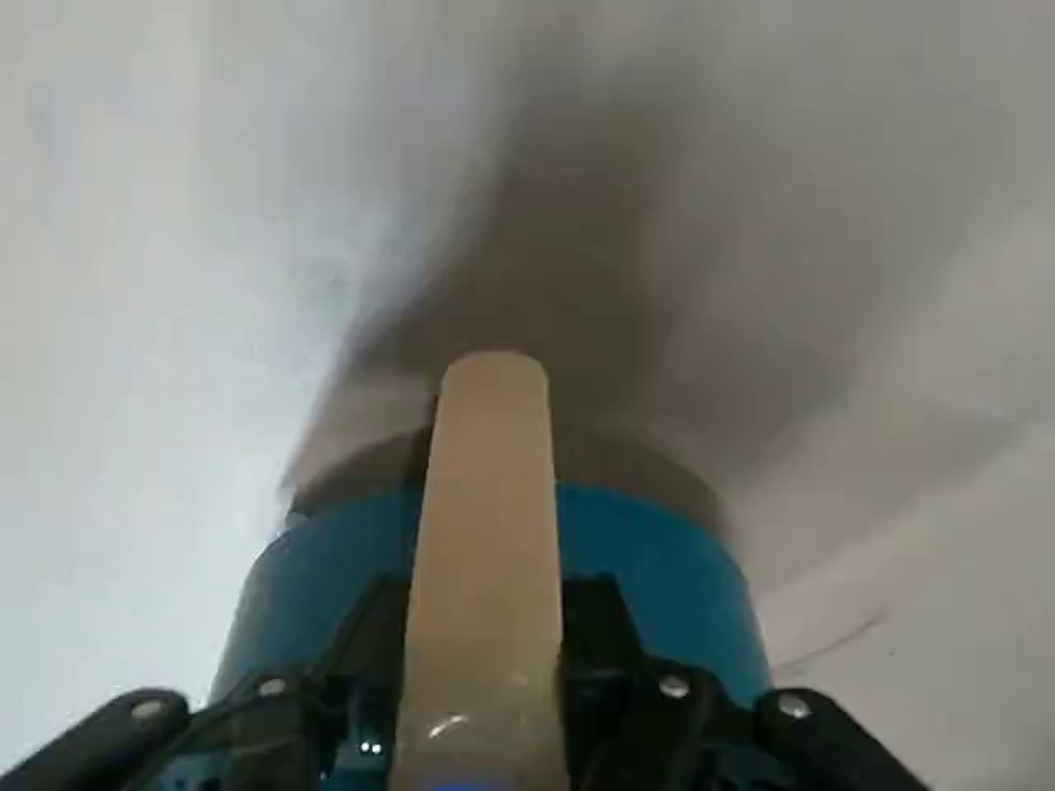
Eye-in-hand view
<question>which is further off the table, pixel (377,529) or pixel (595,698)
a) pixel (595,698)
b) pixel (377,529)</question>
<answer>a)</answer>
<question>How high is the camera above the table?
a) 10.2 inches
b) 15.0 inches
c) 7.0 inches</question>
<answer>c)</answer>
